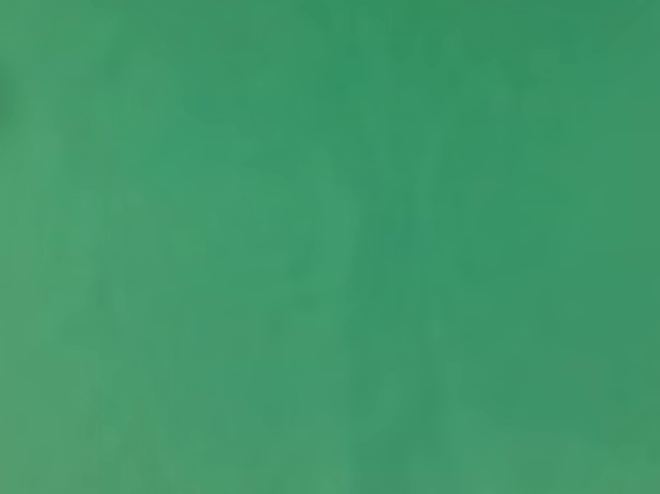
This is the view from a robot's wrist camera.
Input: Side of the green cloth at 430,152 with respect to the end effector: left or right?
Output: Right.
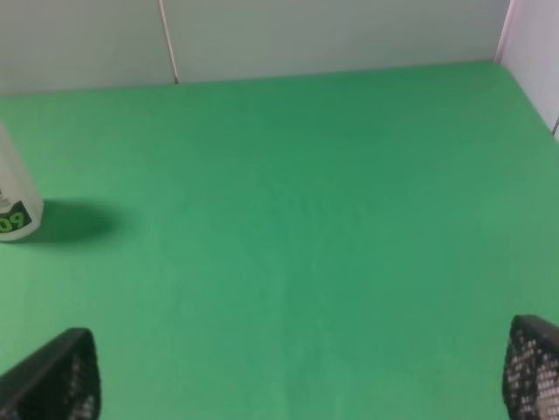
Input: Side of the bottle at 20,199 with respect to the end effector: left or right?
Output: Left.
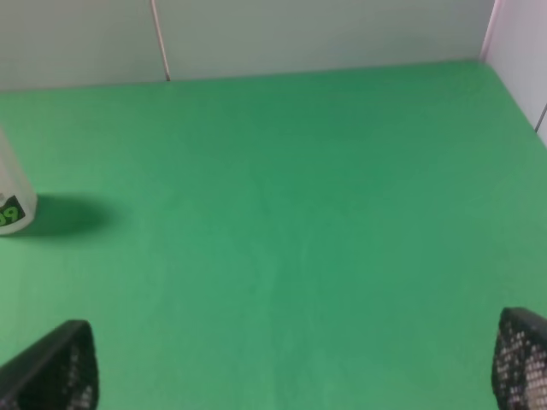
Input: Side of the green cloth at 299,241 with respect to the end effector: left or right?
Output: Right.
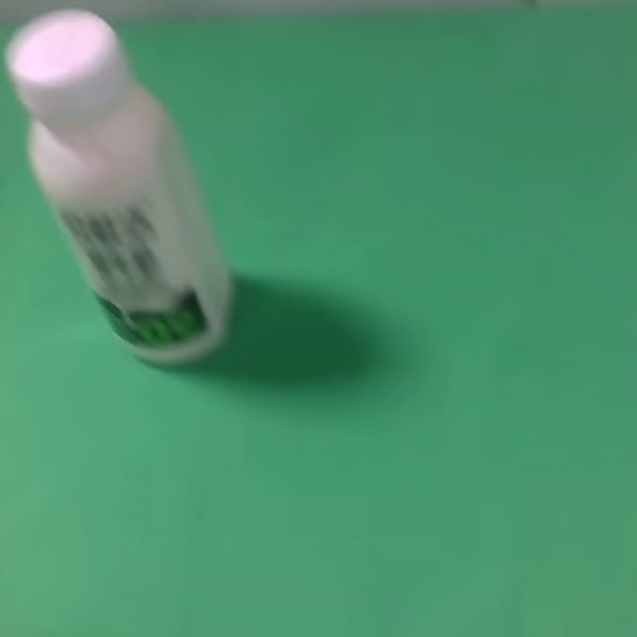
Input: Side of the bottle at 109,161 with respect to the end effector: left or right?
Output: Left.
